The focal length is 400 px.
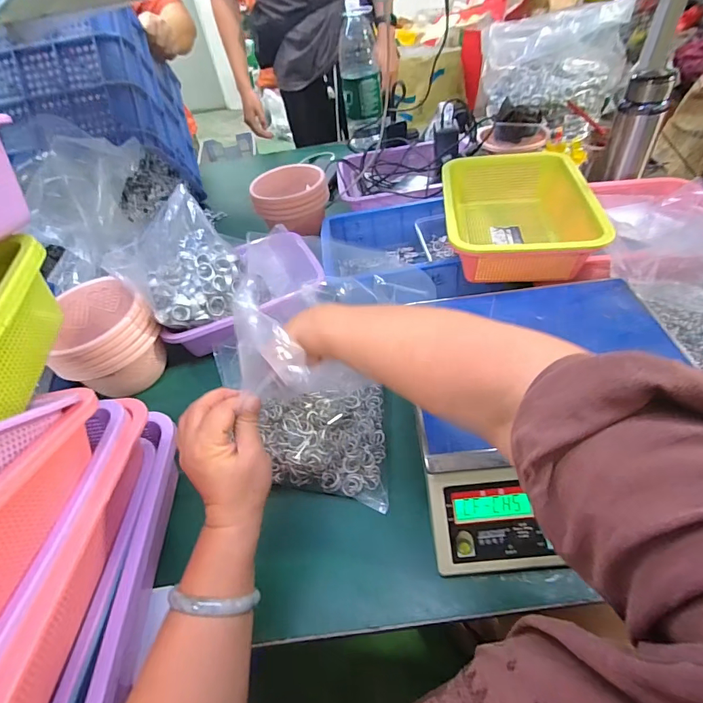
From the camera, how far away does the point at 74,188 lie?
62.6 cm

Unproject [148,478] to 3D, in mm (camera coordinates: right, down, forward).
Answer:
(-204, 129, 409)

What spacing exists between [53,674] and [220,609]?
12.7 centimetres

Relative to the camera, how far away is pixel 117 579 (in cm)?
34.3

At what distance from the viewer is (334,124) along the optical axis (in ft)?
4.07

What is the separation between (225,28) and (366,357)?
50.28 inches

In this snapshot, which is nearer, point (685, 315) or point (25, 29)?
point (685, 315)

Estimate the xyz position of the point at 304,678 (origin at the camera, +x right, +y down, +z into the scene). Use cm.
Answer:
(-10.5, 73.4, 90.8)

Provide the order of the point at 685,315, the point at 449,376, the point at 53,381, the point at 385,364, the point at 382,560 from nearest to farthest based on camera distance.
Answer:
the point at 449,376 < the point at 385,364 < the point at 382,560 < the point at 685,315 < the point at 53,381

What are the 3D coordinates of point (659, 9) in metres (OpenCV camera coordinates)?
(0.500, -0.553, 0.642)

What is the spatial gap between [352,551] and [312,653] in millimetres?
712

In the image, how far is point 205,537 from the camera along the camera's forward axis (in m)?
0.32

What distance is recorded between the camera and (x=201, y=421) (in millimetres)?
338

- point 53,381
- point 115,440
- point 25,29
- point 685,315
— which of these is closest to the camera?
point 115,440

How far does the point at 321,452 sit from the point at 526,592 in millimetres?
241

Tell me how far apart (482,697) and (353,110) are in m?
1.15

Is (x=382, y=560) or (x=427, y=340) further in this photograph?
(x=382, y=560)

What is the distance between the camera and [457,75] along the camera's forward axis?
2319 mm

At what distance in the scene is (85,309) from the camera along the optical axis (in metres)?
0.59

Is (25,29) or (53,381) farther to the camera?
(25,29)

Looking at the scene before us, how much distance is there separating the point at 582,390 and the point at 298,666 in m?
1.03

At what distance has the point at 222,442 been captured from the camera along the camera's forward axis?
0.33m

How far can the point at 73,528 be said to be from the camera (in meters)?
0.29
